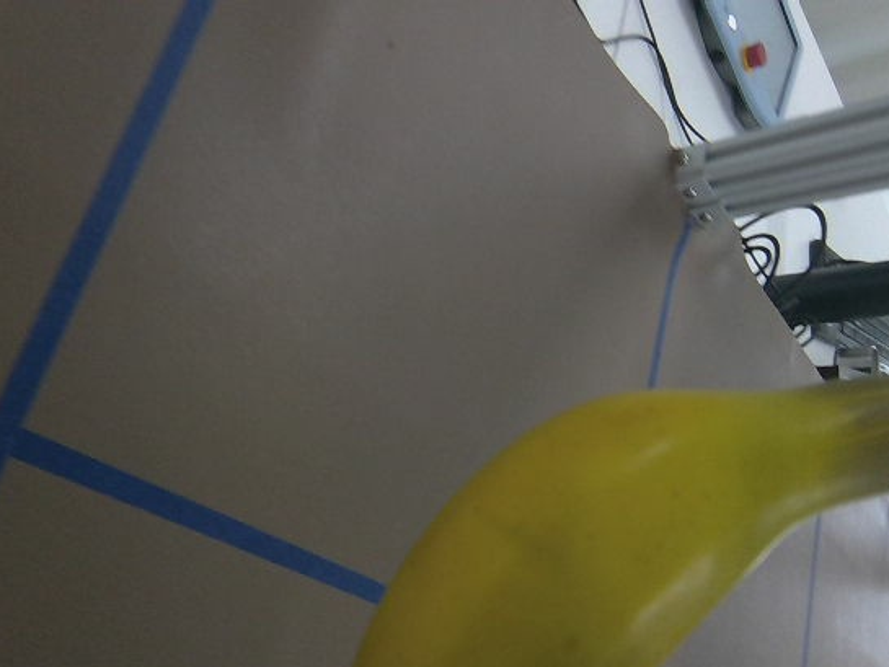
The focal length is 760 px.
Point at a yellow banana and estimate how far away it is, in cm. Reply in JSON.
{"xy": [607, 604], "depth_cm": 13.4}
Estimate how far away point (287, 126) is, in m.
0.329
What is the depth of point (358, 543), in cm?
35.0
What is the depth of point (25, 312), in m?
0.250
